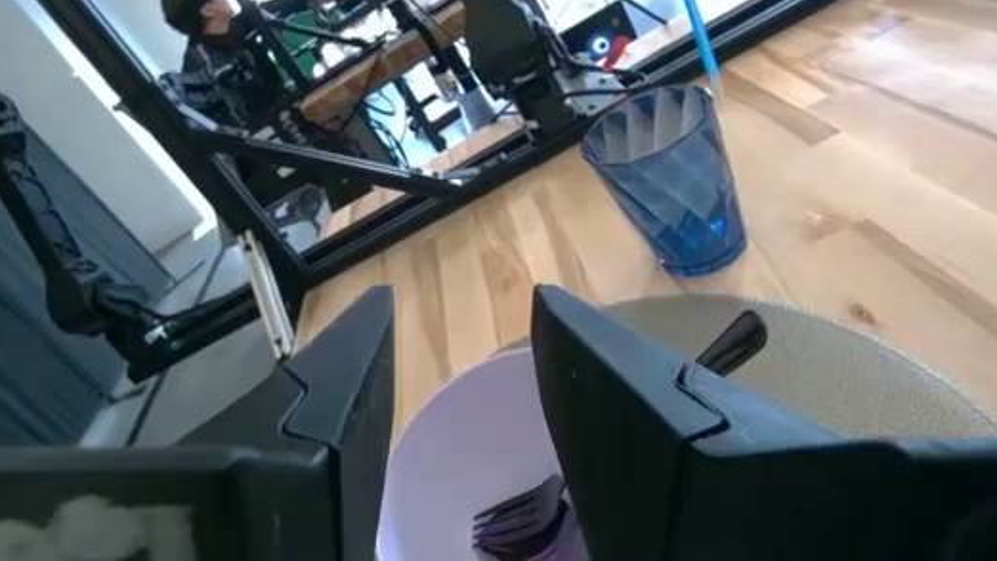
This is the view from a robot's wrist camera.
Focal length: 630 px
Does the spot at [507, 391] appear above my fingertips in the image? no
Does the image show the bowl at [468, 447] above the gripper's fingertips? no
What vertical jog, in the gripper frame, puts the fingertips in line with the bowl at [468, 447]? down by 0.204 m
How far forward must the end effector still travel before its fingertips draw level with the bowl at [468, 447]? 0.201 m
